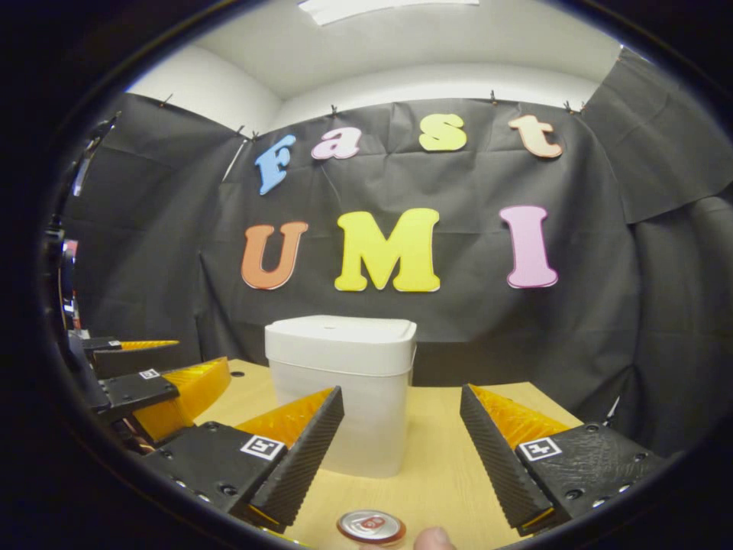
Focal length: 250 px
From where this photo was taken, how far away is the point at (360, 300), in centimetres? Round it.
~79 cm
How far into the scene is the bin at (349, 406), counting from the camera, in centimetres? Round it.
~27 cm
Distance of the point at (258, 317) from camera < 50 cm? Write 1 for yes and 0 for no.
0
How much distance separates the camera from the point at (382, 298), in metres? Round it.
~0.77 m
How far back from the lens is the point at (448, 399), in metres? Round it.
~0.58 m
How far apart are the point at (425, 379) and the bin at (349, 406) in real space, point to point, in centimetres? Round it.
~51 cm
